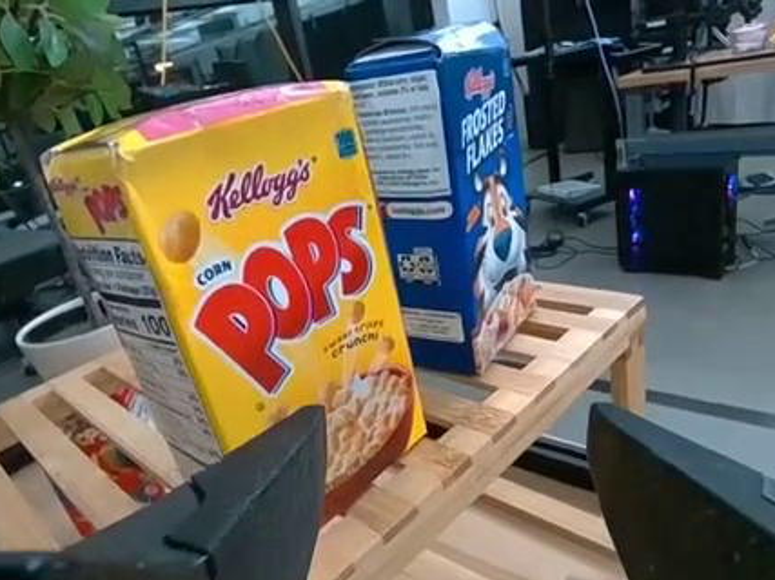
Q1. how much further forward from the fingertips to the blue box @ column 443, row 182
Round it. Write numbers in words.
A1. twelve centimetres

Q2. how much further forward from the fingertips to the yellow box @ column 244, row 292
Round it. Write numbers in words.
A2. five centimetres

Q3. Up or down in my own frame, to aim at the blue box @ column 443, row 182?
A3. up

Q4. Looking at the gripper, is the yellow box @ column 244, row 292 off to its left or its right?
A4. left

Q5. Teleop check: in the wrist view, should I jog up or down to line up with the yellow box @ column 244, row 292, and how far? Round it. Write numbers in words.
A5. up: one centimetre

